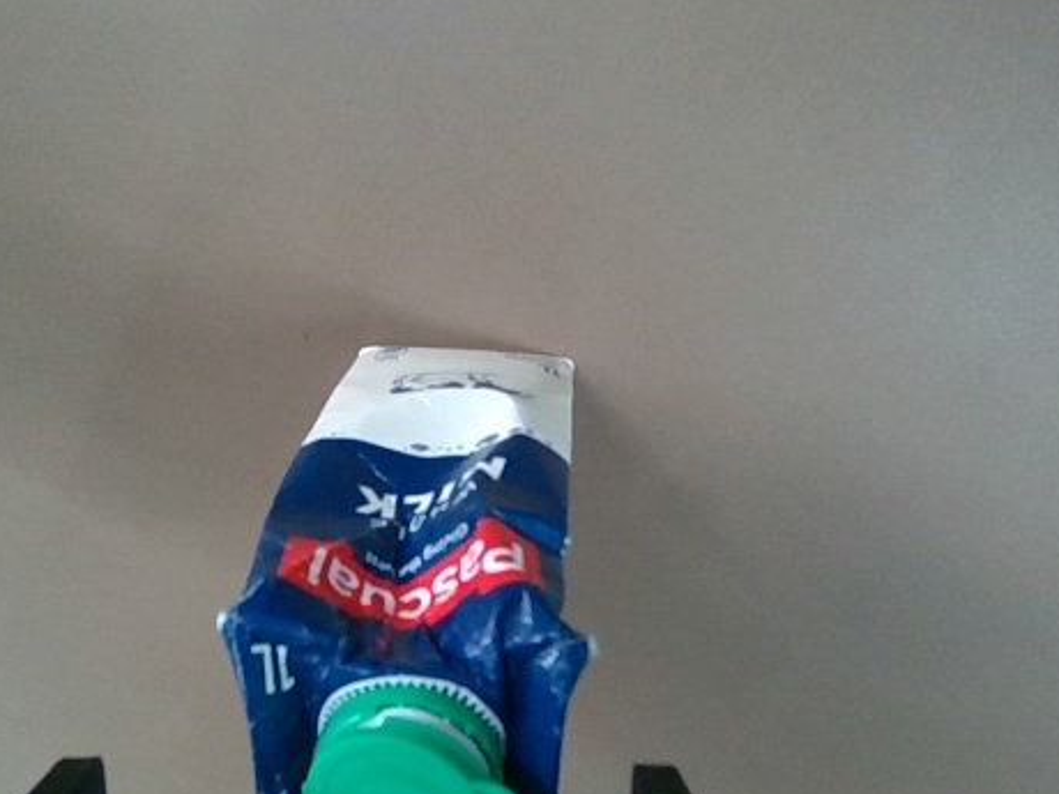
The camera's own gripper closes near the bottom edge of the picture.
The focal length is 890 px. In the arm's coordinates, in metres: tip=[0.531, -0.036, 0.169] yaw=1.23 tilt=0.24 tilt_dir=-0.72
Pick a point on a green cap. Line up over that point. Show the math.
Green cap: pixel (401, 790)
Spot straight below the gripper: (377, 785)
Gap right in the image ≈ 0.008 m
Gap up in the image ≈ 0.020 m
Image right, in the arm's axes = (cos(yaw), sin(yaw)) = (cos(1.23), sin(1.23)) = (0.334, 0.942)
Image up, in the arm's axes = (-sin(yaw), cos(yaw)) = (-0.942, 0.334)
Move = gap right × image right + gap up × image up = 0.008 × (0.334, 0.942) + 0.020 × (-0.942, 0.334) = (-0.016, 0.014) m
Goal = tip + move = (0.531, -0.036) + (-0.016, 0.014) = (0.515, -0.022) m
Length of the move = √((-0.016)² + 0.014²) = 0.021 m
Lined up before moving (within 0.02 m)? 0.021 ≥ 0.02, so no
